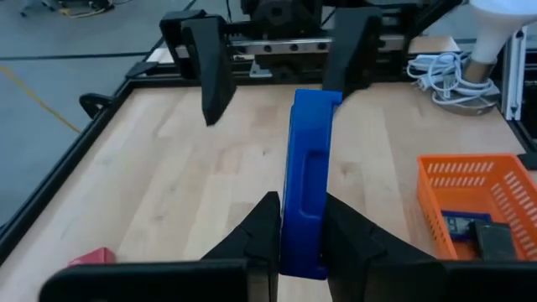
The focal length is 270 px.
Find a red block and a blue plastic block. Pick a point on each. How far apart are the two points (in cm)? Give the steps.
Red block: at (101, 256), depth ~ 33.2 cm
Blue plastic block: at (315, 101), depth ~ 9.0 cm
Gap in the image plane ~ 26.5 cm
Depth gap = 33.2 - 9.0 = 24.2 cm
Distance = sqrt(gap in the image plane**2 + depth gap**2) = sqrt(26.5**2 + 24.2**2) = 35.9 cm
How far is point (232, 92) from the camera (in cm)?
21.0
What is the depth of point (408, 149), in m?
0.417
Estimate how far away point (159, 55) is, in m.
0.696
